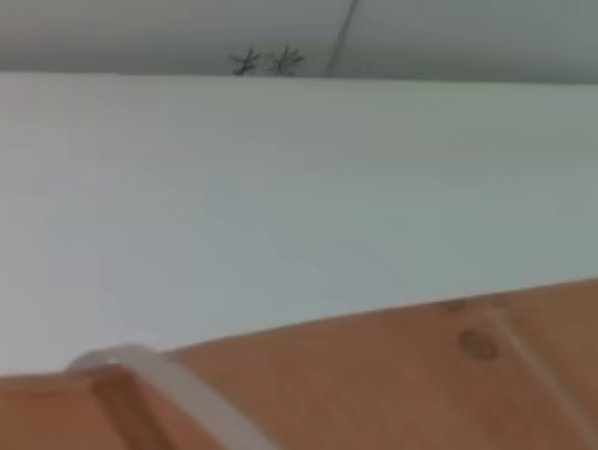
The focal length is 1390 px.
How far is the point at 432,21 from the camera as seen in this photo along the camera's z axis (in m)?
0.861

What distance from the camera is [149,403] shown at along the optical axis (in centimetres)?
51.7

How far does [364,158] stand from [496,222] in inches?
3.20

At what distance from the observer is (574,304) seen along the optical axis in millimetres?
667

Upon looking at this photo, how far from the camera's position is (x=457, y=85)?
35.07 inches

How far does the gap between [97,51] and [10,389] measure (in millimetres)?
299

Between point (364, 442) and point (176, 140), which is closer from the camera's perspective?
point (364, 442)

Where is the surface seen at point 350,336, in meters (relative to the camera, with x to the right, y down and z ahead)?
(0.022, 0.048, 0.590)

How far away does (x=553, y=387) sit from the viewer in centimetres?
60.1

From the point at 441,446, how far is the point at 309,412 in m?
0.054

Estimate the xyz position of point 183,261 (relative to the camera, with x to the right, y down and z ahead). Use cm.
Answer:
(-5.2, 1.6, 62.9)

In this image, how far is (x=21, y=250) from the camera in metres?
0.602

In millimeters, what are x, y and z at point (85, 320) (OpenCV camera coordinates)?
(-86, 39, 573)

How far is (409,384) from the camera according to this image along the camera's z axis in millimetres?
572

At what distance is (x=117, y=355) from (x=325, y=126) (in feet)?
0.880

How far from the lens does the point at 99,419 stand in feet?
1.645

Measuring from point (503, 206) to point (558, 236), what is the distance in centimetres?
3.5

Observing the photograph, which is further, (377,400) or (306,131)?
(306,131)

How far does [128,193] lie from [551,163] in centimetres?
28.5

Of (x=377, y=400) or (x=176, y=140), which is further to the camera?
(x=176, y=140)

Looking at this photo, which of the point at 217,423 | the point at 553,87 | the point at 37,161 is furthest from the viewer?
the point at 553,87

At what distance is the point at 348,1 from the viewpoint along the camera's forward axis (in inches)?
32.28

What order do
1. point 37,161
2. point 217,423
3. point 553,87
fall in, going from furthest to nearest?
point 553,87
point 37,161
point 217,423
